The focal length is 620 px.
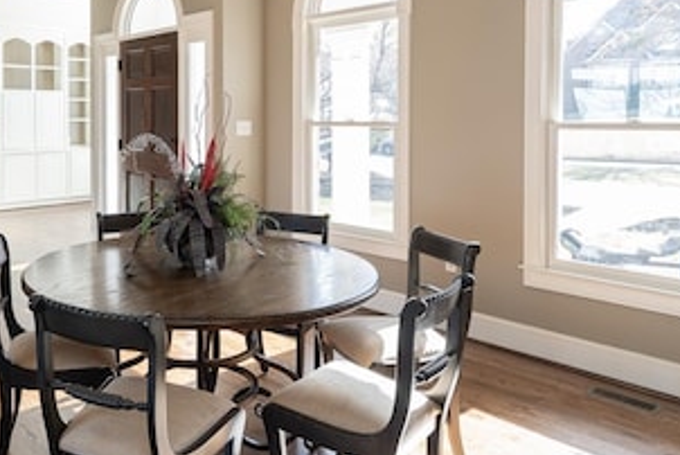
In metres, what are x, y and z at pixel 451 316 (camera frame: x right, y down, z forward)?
(0.31, 0.25, 2.11)

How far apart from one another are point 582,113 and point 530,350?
4.45 feet

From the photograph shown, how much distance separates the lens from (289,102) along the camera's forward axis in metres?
4.83

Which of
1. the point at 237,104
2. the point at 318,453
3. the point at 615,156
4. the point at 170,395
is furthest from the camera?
the point at 237,104

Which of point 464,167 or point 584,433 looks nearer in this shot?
point 584,433

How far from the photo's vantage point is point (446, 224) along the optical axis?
424 cm

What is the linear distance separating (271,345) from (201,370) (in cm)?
128

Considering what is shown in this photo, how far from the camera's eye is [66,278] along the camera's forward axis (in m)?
2.16

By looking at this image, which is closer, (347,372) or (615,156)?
(347,372)

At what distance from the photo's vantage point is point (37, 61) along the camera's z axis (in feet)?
27.0

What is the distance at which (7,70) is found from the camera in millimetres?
7883

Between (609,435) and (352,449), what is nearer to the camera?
(352,449)

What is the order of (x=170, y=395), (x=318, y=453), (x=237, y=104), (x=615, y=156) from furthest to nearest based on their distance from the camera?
1. (x=237, y=104)
2. (x=615, y=156)
3. (x=318, y=453)
4. (x=170, y=395)

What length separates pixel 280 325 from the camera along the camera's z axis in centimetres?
194

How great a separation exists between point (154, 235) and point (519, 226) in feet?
7.58

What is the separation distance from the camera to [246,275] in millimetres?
2362

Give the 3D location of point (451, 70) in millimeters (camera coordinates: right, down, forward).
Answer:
(659, -989, 4036)

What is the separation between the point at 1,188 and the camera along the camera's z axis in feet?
26.5

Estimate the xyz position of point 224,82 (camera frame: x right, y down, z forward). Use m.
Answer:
(-0.90, -1.14, 4.72)

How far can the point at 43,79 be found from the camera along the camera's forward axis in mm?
8381

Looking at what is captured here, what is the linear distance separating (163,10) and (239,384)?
3.64 m

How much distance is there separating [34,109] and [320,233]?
6877mm

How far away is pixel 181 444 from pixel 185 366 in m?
0.59
